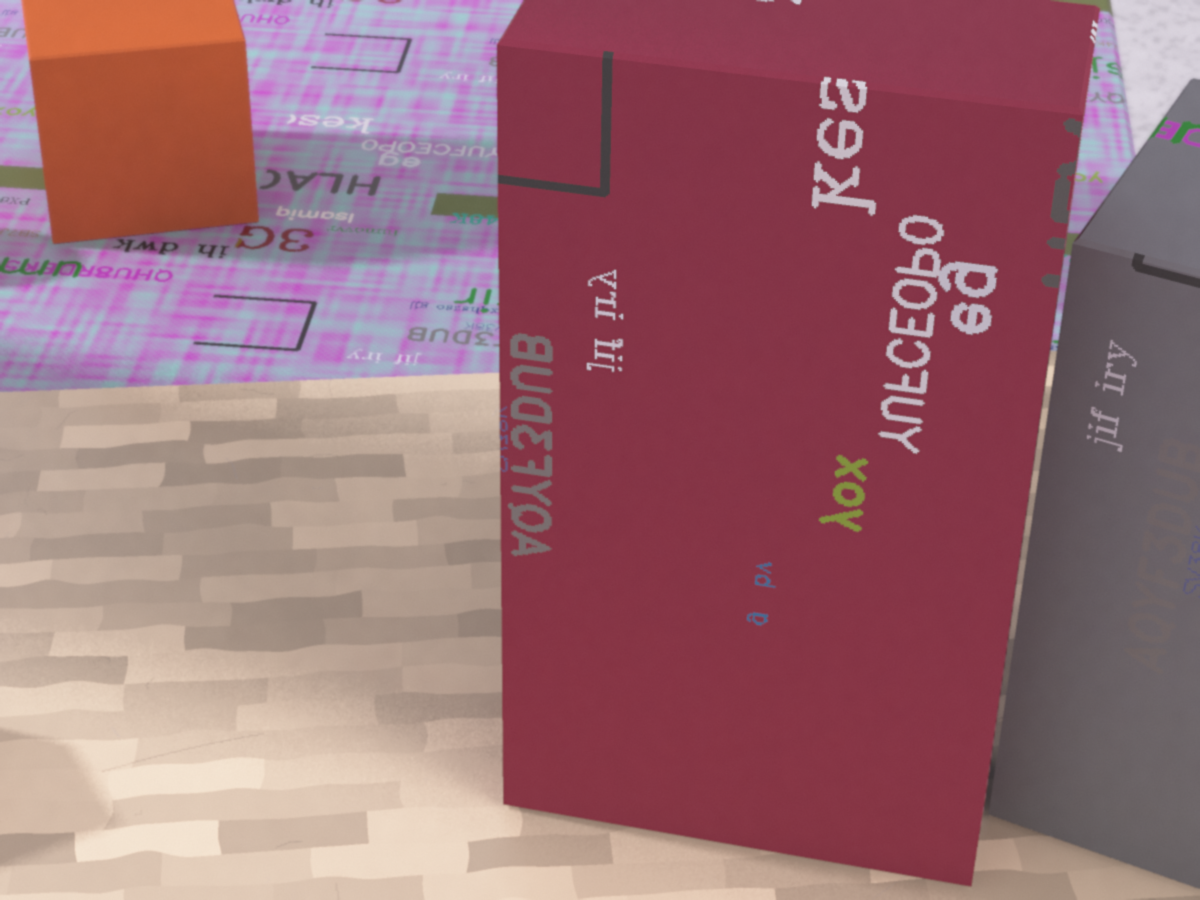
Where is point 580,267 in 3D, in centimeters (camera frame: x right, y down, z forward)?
(-0.3, -3.0, 40.9)

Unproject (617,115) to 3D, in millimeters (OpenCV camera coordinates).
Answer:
(3, -53, 391)

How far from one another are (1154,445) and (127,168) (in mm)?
323

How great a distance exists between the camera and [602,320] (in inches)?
16.28

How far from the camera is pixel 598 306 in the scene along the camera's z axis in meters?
0.412

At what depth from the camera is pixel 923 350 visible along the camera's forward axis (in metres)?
0.403

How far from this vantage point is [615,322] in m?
0.413

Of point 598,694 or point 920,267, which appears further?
point 598,694

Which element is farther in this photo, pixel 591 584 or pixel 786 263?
pixel 591 584

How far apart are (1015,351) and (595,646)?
102 mm

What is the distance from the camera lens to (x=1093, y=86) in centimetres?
74.1

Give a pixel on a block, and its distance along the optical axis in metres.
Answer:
(141, 116), 0.641 metres

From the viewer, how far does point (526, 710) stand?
46.8 centimetres

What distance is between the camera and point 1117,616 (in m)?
0.444

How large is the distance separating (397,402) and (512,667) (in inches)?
5.81

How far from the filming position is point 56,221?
65.3 centimetres

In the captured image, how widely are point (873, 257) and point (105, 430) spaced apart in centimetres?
25.0
